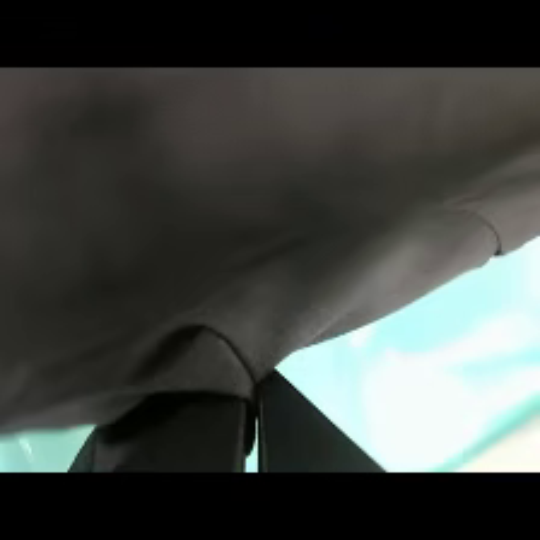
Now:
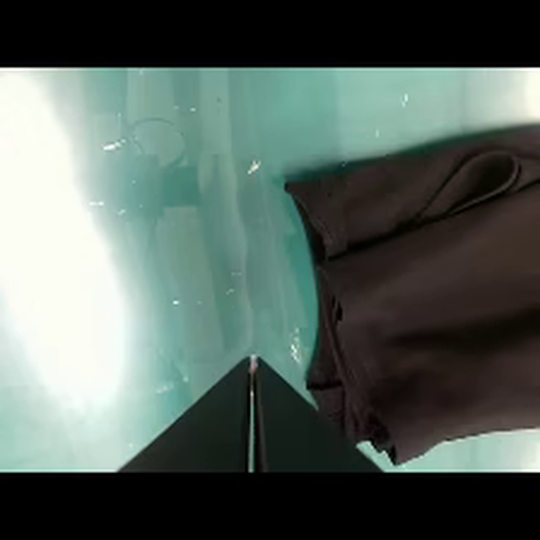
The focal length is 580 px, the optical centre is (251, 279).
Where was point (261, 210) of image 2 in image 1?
out of view
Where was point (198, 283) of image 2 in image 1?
out of view
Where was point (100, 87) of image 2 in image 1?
out of view
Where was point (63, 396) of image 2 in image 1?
out of view
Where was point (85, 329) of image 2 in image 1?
out of view
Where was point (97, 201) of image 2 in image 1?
out of view
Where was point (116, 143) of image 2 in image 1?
out of view
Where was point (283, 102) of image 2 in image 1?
out of view
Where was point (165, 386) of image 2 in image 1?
out of view
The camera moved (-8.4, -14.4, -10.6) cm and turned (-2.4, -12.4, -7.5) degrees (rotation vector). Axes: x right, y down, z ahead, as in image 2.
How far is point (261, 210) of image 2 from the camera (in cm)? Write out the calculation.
In image 1: out of view, so can't triangulate
Depth ≈ 34.7 cm
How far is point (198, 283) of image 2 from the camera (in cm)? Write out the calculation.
In image 1: out of view, so can't triangulate
Depth ≈ 35.2 cm
